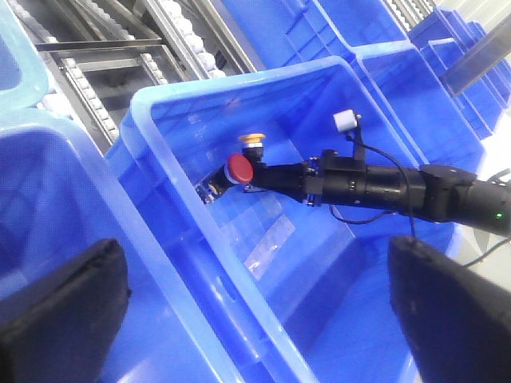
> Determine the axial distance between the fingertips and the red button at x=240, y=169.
13.0 in.
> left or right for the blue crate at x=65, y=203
Left.
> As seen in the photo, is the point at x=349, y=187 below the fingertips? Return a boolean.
False.
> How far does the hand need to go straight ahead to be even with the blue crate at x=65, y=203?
5.5 in.
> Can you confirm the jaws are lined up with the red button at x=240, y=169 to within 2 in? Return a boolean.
False
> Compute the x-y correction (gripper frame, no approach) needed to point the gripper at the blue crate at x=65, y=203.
Left: 4.8 in; down: 1.4 in.
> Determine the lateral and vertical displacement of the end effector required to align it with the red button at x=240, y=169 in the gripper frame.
Left: 0.5 in; down: 3.2 in.
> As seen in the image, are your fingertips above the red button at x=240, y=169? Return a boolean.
False.
